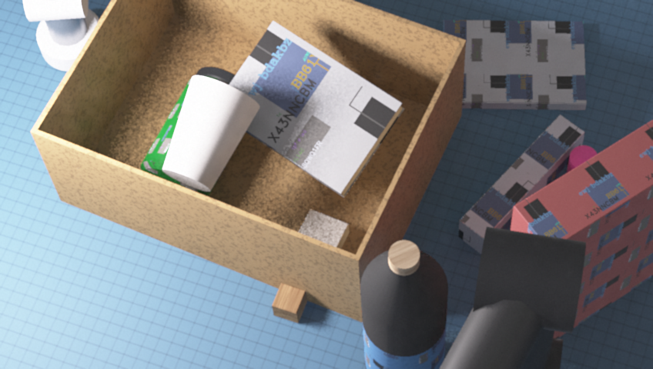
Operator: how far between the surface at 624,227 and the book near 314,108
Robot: around 1.3 ft
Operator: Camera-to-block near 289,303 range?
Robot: around 5.8 ft
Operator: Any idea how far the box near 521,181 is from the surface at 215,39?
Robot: around 1.4 ft
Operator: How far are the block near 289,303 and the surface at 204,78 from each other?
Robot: around 0.9 ft
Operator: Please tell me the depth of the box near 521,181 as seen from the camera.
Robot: around 6.0 ft
